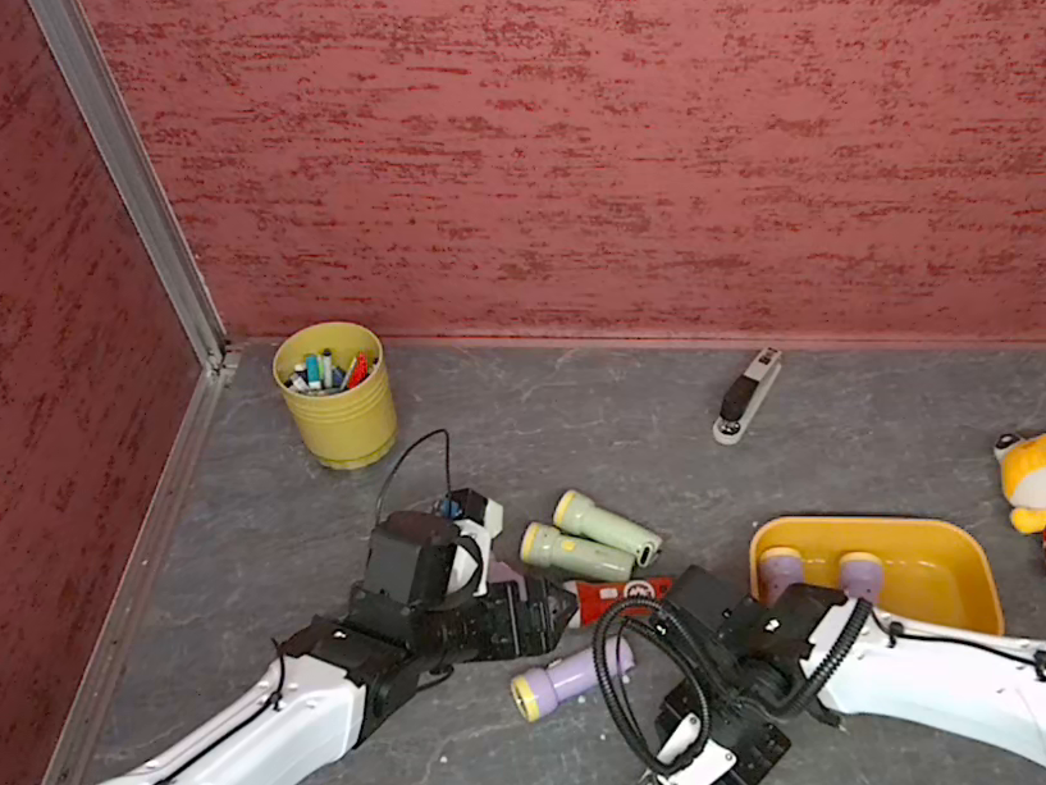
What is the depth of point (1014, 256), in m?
1.156
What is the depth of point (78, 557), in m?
0.979
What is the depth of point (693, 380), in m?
1.204
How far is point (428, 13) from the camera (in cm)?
91.6
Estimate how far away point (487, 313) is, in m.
1.233
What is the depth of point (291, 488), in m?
1.083
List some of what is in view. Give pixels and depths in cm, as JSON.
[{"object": "grey black stapler", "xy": [740, 404], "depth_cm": 111.9}, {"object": "yellow-green pen cup", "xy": [332, 374], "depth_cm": 106.4}]
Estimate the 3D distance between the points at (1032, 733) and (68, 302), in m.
0.955
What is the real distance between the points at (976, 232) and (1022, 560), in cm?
39.6
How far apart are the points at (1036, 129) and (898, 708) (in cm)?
73.2
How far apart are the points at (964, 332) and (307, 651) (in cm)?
97.5
